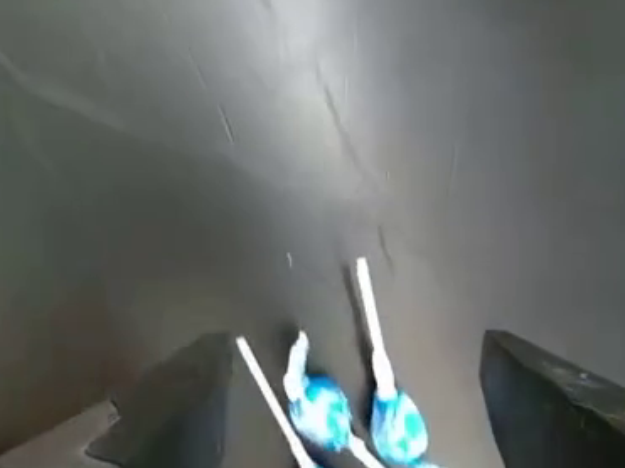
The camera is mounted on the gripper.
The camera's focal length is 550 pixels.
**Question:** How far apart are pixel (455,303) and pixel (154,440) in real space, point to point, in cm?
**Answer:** 15.7cm

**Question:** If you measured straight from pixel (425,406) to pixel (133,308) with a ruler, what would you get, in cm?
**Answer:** 11.3cm

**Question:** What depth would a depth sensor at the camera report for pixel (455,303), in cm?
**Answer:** 20.3cm

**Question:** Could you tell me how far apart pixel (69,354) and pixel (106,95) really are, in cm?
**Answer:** 8.8cm

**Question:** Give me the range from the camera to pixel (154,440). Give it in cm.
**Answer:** 6.4cm

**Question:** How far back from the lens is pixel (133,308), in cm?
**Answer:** 18.6cm

